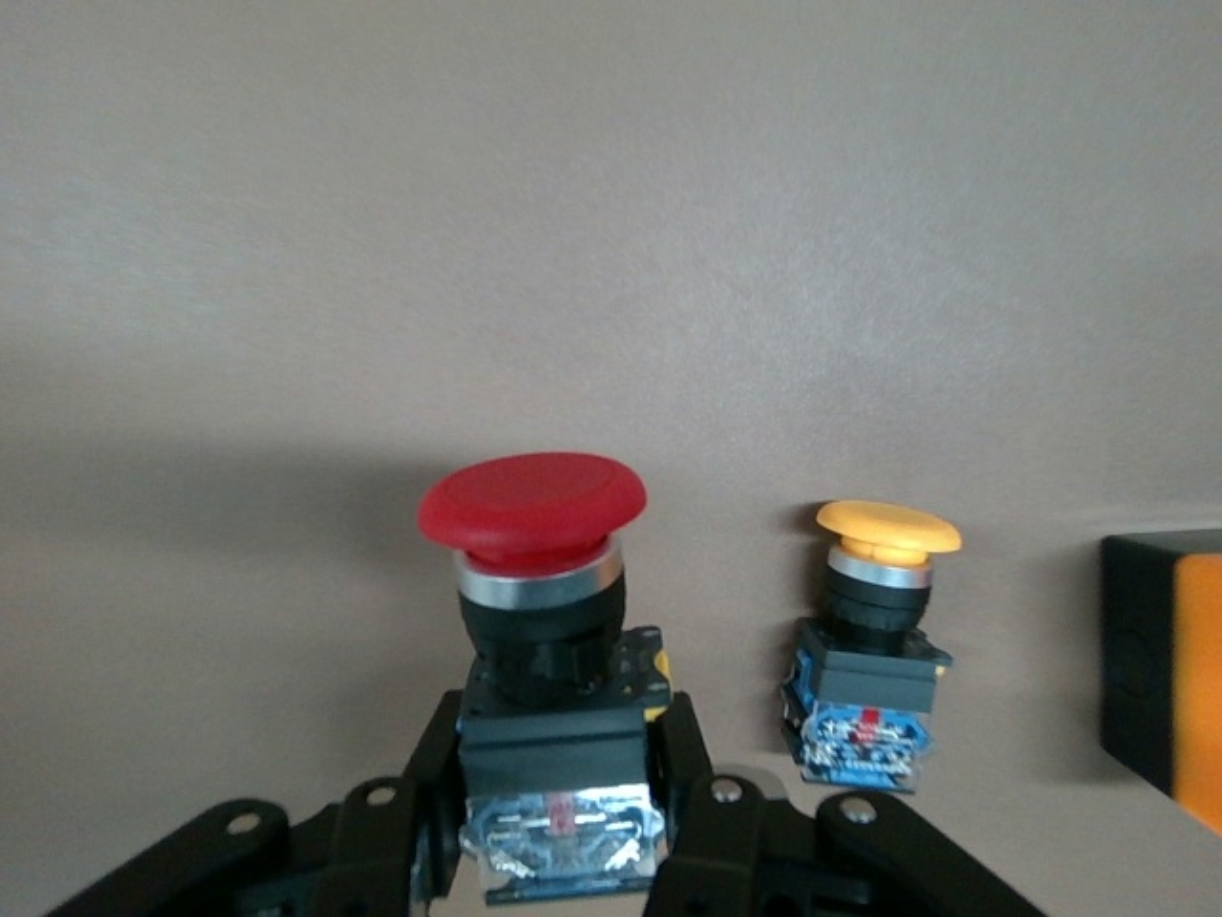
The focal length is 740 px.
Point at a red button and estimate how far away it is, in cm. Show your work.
Location: (535, 507)
Edge pixels: (418, 523), (643, 507)
Size in the image = sqrt((643 - 418)**2 + (523 - 507)**2) = 226 px
Physical size ~ 3.8 cm
Distance from the camera = focal length * physical size / size in the image = 740 * 3.8 / 226 = 12.4 cm
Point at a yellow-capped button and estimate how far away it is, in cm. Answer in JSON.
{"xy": [883, 554], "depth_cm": 19.3}
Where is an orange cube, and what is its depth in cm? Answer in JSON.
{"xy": [1194, 650], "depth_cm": 18.6}
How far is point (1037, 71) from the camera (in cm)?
21.0
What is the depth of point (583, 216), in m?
0.21
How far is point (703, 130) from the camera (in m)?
0.21
